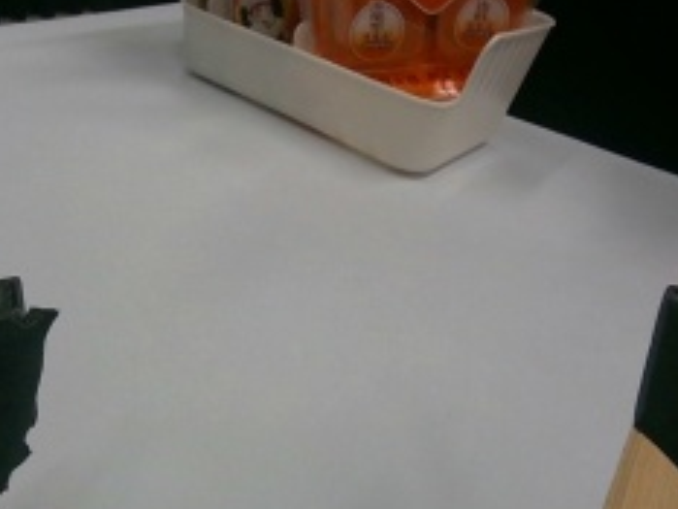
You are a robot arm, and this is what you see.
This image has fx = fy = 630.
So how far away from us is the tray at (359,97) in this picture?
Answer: About 39.4 cm
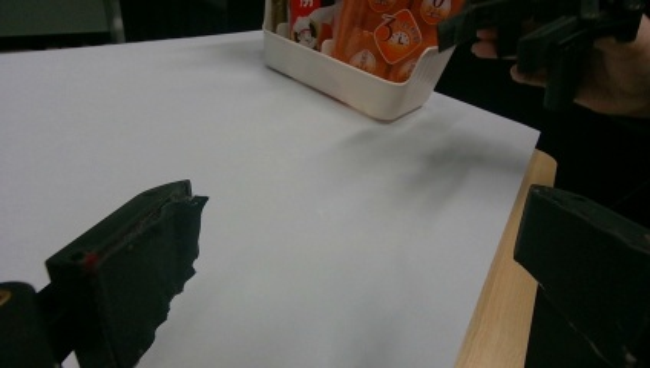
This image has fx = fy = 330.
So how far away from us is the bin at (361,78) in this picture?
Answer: About 38.1 cm
